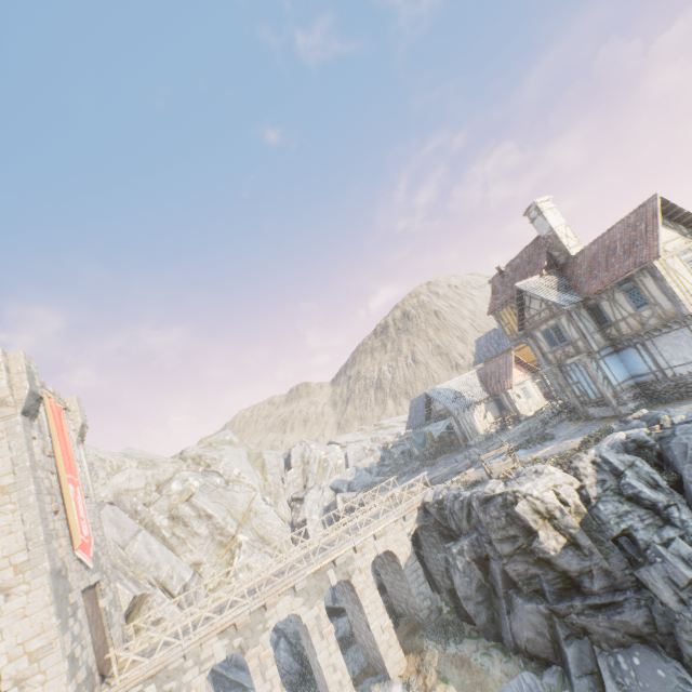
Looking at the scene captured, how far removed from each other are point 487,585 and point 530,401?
71.6 feet

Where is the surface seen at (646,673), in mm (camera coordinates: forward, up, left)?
(12148, -11484, -10535)

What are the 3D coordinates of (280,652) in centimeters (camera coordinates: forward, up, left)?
(2477, -2194, 468)

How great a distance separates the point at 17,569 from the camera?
13.0 m

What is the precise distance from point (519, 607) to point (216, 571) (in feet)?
79.6

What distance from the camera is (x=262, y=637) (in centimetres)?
1664

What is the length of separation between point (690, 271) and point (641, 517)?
12.6 meters

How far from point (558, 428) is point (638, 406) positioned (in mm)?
5164

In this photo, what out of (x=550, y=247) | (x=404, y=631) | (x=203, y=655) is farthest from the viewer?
(x=550, y=247)

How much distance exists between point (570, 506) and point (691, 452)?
4803mm

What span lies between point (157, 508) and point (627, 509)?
33.6 m

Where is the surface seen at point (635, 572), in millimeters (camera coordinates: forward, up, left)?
(12773, -8363, -10678)

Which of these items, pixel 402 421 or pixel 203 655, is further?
pixel 402 421

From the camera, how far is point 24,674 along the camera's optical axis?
1202 cm

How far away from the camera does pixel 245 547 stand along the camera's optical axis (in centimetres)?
3102

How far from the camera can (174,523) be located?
3044cm

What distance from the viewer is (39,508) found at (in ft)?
45.5

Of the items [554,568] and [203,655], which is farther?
[203,655]

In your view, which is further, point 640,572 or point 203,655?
point 203,655

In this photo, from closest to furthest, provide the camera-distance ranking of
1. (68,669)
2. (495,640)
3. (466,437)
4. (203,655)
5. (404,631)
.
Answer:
1. (68,669)
2. (203,655)
3. (495,640)
4. (404,631)
5. (466,437)

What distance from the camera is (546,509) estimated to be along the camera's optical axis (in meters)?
14.7

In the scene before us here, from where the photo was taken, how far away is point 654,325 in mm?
18141

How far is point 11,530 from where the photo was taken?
13.3 meters
